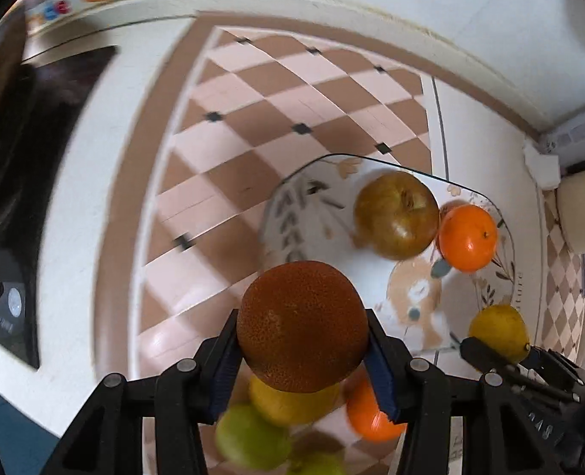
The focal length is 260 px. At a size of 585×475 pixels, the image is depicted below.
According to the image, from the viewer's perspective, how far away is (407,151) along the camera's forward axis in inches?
9.69

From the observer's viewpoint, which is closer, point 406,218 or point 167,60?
point 406,218

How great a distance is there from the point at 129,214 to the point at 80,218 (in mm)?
60

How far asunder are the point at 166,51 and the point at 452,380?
372mm

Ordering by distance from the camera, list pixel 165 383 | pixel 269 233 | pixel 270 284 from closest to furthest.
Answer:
pixel 165 383
pixel 270 284
pixel 269 233

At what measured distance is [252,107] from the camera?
22.8cm

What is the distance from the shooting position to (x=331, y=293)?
9.6 centimetres

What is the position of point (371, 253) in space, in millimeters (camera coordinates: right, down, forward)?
(67, 13, 215)

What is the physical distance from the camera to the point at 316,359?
0.087 meters

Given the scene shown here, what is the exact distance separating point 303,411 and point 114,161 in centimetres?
26.3

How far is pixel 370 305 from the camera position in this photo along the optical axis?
20.8 centimetres

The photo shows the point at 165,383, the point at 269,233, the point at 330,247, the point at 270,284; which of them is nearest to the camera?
the point at 165,383

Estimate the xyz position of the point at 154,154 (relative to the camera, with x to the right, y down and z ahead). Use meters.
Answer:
(-0.127, -0.077, 0.208)

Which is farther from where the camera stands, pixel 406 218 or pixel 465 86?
pixel 465 86

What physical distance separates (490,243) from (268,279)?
0.665 ft

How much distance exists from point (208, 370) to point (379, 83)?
1.037 feet

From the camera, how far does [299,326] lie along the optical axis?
0.292 feet

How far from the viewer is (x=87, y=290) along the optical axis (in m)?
0.182

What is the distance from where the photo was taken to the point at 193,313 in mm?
195

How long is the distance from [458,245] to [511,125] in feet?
1.060

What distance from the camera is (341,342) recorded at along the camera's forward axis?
0.291ft

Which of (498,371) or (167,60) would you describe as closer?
(498,371)

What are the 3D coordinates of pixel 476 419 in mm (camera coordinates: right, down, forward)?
(53, 52, 47)
